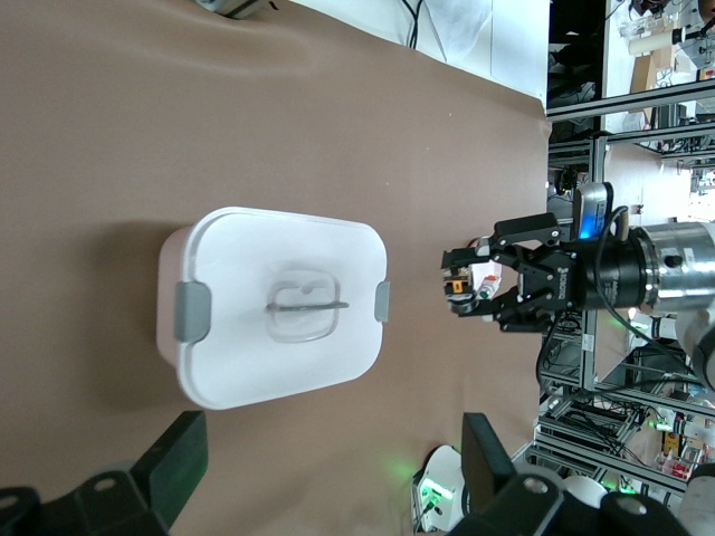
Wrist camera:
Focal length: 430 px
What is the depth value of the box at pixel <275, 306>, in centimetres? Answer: It's roughly 54.2 cm from the lens.
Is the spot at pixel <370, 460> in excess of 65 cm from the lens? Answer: Yes
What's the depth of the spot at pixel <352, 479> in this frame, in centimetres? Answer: Depth: 89.4 cm.
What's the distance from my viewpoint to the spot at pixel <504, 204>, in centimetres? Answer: I'd estimate 127.9 cm.
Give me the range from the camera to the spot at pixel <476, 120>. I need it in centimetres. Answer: 113.6 cm from the camera.
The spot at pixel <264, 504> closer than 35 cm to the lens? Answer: No
